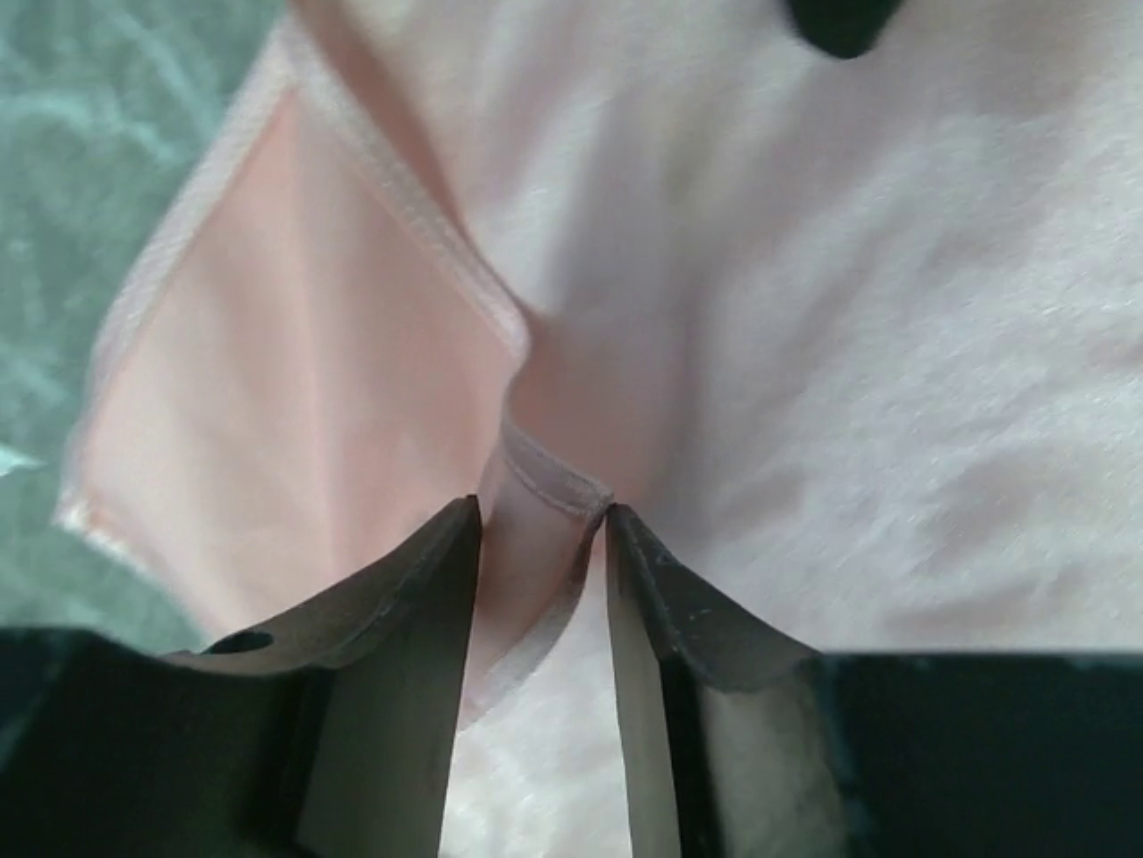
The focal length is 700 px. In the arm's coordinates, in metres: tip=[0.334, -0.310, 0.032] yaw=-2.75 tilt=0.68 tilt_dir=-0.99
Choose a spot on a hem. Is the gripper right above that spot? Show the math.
Hem: pixel (545, 469)
Going straight down, the gripper lands at: (551, 499)
Gap right in the picture: about -0.002 m
Gap up in the picture: about 0.006 m
Picture right, in the arm's axes = (cos(yaw), sin(yaw)) = (cos(-2.75), sin(-2.75)) = (-0.924, -0.382)
Picture up, in the arm's axes = (-sin(yaw), cos(yaw)) = (0.382, -0.924)
Move = gap right * picture right + gap up * picture up = -0.002 * (-0.924, -0.382) + 0.006 * (0.382, -0.924) = (0.004, -0.005) m
Target = tip + move = (0.334, -0.310) + (0.004, -0.005) = (0.338, -0.315) m
Distance to move = sqrt(0.004^2 + (-0.005)^2) = 0.006 m
Lined up (within 0.02 m)? 0.006 < 0.02, so yes
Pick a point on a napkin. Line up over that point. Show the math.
Napkin: pixel (858, 358)
Going straight down, the gripper lands at: (551, 499)
Gap right in the picture: about 0.064 m
Gap up in the picture: about 0.034 m
Picture right, in the arm's axes = (cos(yaw), sin(yaw)) = (cos(-2.75), sin(-2.75)) = (-0.924, -0.382)
Picture up, in the arm's axes = (-sin(yaw), cos(yaw)) = (0.382, -0.924)
Move = gap right * picture right + gap up * picture up = 0.064 * (-0.924, -0.382) + 0.034 * (0.382, -0.924) = (-0.046, -0.056) m
Target = tip + move = (0.334, -0.310) + (-0.046, -0.056) = (0.288, -0.366) m
Distance to move = sqrt((-0.046)^2 + (-0.056)^2) = 0.072 m
Lined up already (within 0.02 m)? 0.072 >= 0.02, so no
